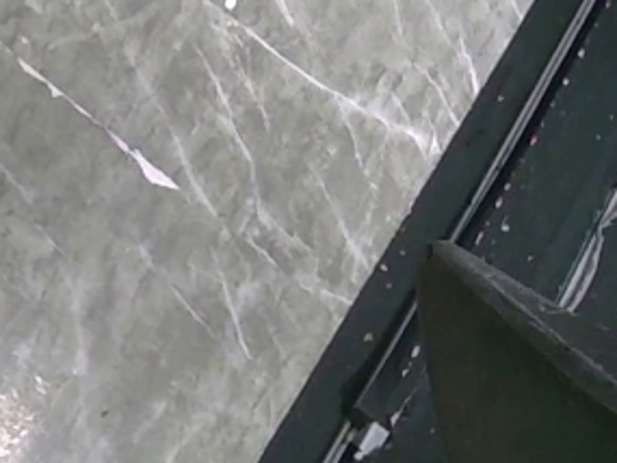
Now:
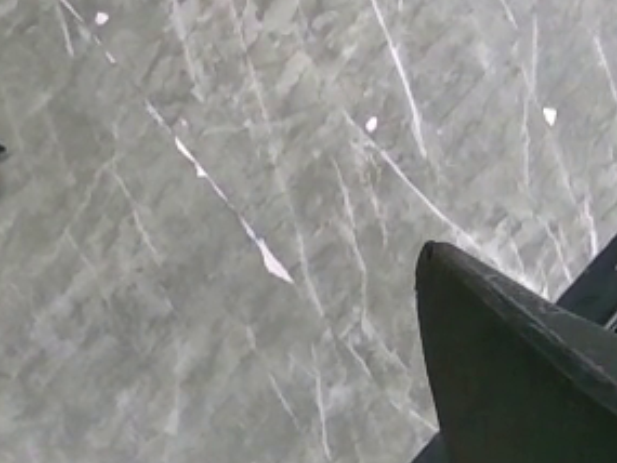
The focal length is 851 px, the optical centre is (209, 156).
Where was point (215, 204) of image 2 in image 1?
[78, 123]
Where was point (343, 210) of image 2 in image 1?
[217, 101]
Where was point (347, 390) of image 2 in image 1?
[255, 285]
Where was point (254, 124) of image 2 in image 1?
[103, 26]
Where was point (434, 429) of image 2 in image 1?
[348, 302]
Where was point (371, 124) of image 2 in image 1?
[230, 1]
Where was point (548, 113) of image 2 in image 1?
out of view
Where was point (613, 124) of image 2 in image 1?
out of view
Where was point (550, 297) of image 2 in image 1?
[440, 145]
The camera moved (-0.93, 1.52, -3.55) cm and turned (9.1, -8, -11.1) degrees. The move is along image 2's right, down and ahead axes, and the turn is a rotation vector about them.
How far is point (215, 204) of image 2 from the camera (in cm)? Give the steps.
In image 1: (78, 123)
Lens distortion: small
Corrected for the turn = (78, 123) rotated by (-9.1, 8, 11.1) degrees = (193, 245)
Parallax in y = 245 - 204 = 41 px
Pixels from centre = 245 - 156 = 89 px
Depth = (focal length · move down - pixels from centre · move ahead) / parallax = (851 · 1.52 - 89 · (-3.55)) / 41 = (1293.52 - (-315.95)) / 41 = 1609.47 / 41 = 39.3 cm
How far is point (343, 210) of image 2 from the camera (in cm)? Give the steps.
In image 1: (217, 101)
Lens distortion: small
Corrected for the turn = (217, 101) rotated by (-9.1, 8, 11.1) degrees = (334, 250)
Parallax in y = 250 - 210 = 40 px
Pixels from centre = 250 - 156 = 94 px
Depth = (focal length · move down - pixels from centre · move ahead) / parallax = (851 · 1.52 - 94 · (-3.55)) / 40 = (1293.52 - (-333.7)) / 40 = 1627.22 / 40 = 40.7 cm
